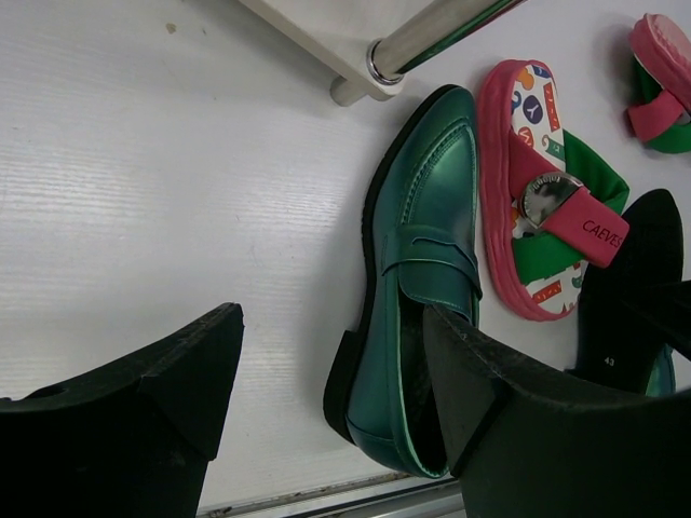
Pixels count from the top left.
> To crop away whatever lies beyond the glossy dark green loafer at pixel (418, 216), on the side opposite the flip-flop at pixel (553, 199), which edge of the image would you trim, left or right? Format: JSON
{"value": "left"}
> When shrinking the frame from the right edge only, which survives the crop longest, the flip-flop at pixel (553, 199) or the glossy dark green loafer at pixel (418, 216)? Format: JSON
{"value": "the glossy dark green loafer"}
